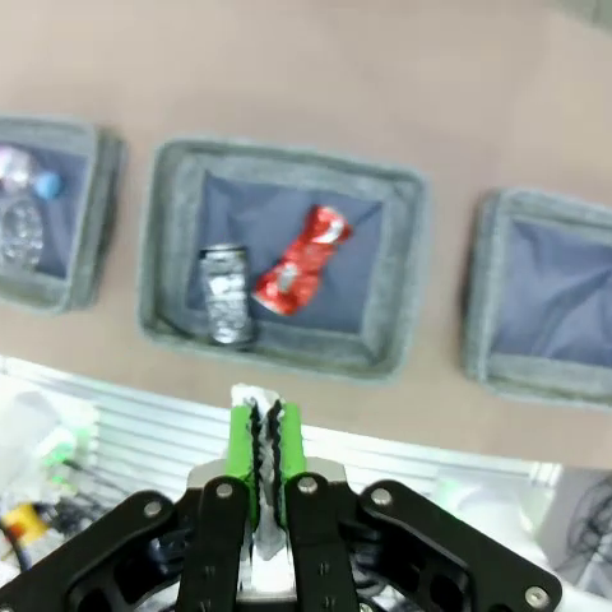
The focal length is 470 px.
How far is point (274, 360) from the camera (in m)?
0.486
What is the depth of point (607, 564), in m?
1.385
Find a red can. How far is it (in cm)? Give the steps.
Pixel: (286, 287)
Edge pixels: (270, 309), (340, 214)
Apparent size = sqrt((340 - 270)^2 + (309 - 214)^2) = 118 px
Real size ≈ 12.2 cm
Depth = focal length * real size / apparent size = 470 * 12.2 / 118 = 48.6 cm
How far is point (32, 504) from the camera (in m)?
0.793
